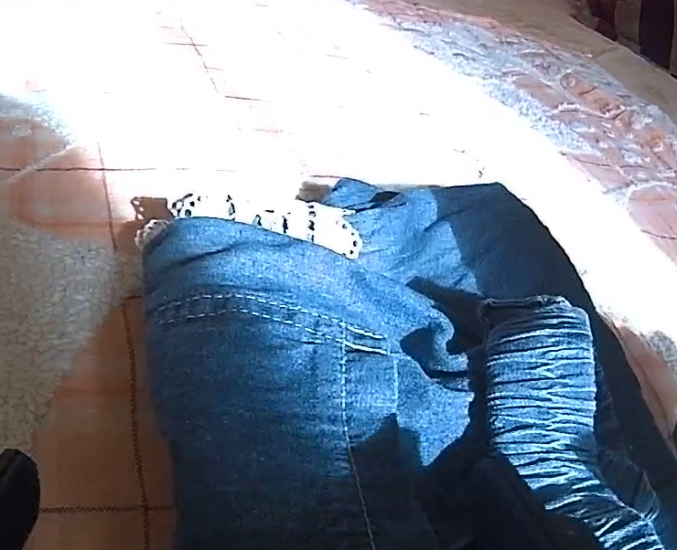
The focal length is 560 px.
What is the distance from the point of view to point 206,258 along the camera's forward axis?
16.1 cm

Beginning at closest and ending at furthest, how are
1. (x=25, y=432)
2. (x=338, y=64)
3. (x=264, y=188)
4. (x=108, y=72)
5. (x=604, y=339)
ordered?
1. (x=25, y=432)
2. (x=604, y=339)
3. (x=264, y=188)
4. (x=108, y=72)
5. (x=338, y=64)

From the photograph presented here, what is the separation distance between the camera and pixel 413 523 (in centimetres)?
10.9

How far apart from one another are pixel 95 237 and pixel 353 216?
0.337 ft

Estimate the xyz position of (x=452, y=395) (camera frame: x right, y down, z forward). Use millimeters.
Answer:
(31, 31, 145)

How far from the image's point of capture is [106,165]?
0.243 meters

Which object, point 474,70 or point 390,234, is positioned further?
point 474,70

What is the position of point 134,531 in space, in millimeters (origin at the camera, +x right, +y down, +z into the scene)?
(-55, 71, 135)

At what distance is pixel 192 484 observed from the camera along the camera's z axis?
0.111 metres

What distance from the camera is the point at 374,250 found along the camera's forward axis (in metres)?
0.213

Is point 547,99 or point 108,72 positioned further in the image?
point 547,99

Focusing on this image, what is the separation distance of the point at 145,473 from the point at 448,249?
5.68 inches

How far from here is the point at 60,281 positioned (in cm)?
18.8

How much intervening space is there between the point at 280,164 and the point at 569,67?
0.470 m

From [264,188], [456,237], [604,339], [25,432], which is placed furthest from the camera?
[264,188]

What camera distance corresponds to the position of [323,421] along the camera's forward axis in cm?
12.5

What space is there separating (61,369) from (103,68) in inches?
8.88

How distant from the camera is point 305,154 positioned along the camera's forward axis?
29.0cm

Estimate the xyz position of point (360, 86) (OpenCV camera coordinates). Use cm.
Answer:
(1.8, -12.9, 37.1)

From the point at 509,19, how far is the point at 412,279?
65.0 centimetres

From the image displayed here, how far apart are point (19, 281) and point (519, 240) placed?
0.675 ft

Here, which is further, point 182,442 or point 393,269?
point 393,269

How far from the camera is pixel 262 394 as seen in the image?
5.03 inches
